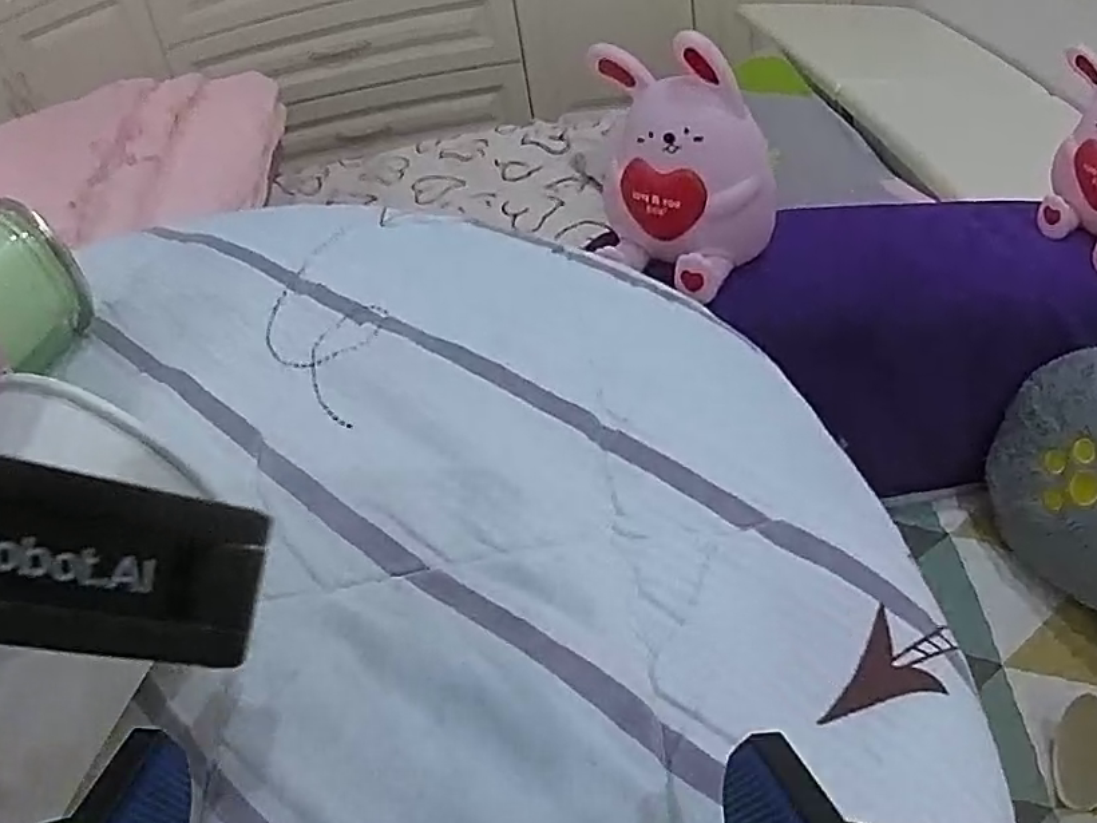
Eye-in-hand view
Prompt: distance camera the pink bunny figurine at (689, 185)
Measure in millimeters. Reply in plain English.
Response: It's roughly 443 mm from the lens.

